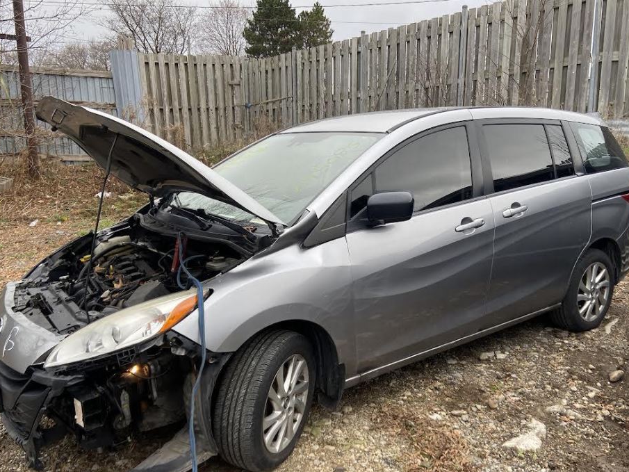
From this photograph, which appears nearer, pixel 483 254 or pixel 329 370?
pixel 329 370

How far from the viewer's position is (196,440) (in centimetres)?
226

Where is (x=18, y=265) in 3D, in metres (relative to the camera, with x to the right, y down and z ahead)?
(-3.59, 0.35, 6.09)

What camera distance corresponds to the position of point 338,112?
10.2 metres

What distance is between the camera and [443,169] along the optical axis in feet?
10.5

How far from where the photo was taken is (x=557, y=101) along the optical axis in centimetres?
748

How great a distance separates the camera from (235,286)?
231 cm

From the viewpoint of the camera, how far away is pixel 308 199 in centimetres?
278

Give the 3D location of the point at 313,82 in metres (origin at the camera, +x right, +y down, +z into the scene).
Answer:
(-0.02, -3.22, 10.62)

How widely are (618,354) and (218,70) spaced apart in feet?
33.2

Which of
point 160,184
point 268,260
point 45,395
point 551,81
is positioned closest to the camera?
point 45,395

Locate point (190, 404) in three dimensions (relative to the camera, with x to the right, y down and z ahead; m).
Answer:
(-0.55, 0.75, 2.24)

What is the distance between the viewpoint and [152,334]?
207 centimetres

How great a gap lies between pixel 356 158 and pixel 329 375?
1.23m

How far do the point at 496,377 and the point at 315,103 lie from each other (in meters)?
8.14

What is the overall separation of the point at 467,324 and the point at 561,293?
3.68 ft

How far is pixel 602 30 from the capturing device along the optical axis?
22.9 feet

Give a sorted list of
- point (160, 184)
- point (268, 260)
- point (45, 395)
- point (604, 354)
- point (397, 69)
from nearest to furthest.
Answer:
point (45, 395)
point (268, 260)
point (160, 184)
point (604, 354)
point (397, 69)

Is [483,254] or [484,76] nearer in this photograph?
[483,254]

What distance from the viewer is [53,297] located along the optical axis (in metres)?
2.71

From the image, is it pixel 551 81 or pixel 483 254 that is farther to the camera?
pixel 551 81

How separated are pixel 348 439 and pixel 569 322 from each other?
2.31 m

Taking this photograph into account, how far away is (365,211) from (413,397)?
4.19 ft
